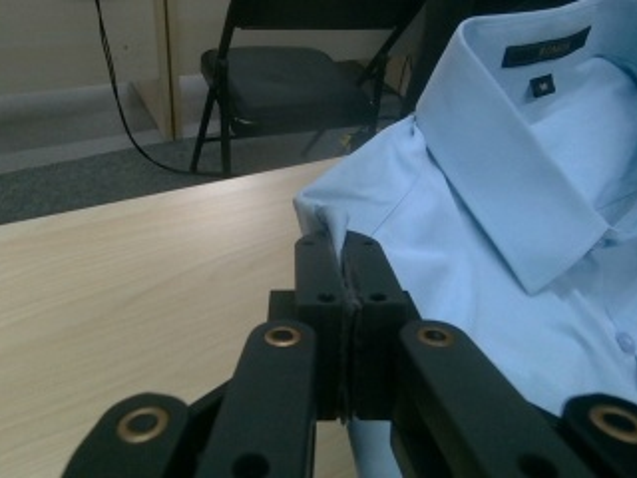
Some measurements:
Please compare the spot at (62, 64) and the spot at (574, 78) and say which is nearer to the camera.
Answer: the spot at (574, 78)
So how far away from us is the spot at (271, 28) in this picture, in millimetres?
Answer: around 877 mm
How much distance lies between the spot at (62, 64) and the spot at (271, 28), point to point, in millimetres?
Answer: around 734 mm
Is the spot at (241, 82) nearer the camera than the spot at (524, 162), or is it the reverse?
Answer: the spot at (524, 162)
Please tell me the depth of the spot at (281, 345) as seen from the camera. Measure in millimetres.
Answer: around 70 mm
